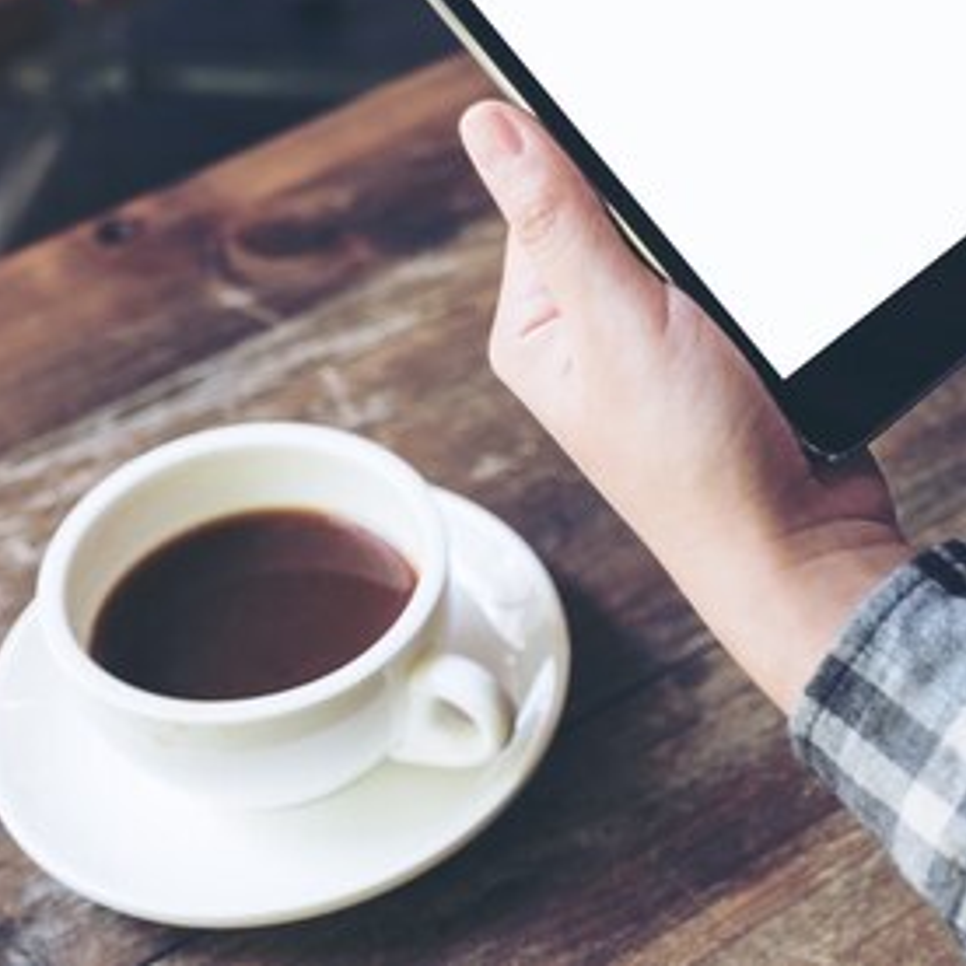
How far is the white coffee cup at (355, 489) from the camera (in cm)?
69.1
